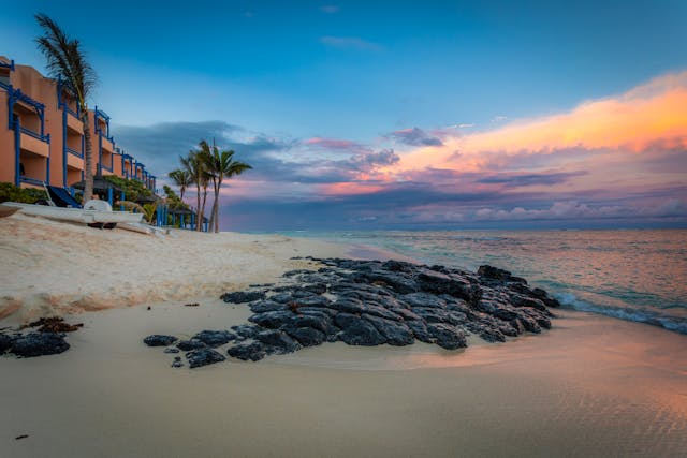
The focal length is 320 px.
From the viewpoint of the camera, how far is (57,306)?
19.1 ft

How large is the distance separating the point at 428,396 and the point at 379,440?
1.15 meters

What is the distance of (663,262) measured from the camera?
2092 centimetres

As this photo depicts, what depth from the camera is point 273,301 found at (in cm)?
720

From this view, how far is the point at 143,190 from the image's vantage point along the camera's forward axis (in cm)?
3244

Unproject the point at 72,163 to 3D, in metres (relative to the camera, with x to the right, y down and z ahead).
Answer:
(-23.28, -5.63, 27.36)

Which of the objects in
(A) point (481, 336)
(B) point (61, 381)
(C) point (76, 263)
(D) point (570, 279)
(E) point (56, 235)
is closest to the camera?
(B) point (61, 381)

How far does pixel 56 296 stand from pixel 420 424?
22.3 ft

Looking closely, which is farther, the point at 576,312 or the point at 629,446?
the point at 576,312

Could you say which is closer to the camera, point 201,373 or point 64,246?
point 201,373

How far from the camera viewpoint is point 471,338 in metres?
6.38

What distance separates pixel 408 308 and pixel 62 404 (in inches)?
237

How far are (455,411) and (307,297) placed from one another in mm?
4546

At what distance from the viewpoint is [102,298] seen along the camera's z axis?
255 inches

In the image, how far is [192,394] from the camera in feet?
11.4

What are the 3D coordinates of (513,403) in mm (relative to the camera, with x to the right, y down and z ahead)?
(1961, 2016, 3670)

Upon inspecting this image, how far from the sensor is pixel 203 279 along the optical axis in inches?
356

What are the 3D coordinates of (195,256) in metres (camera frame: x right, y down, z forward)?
(-5.93, 1.12, 12.80)

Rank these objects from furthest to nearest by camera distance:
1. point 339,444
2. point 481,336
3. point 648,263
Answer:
point 648,263 → point 481,336 → point 339,444

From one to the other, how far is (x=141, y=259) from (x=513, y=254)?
90.6 feet

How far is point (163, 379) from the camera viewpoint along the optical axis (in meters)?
3.79

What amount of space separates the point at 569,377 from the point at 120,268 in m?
10.7
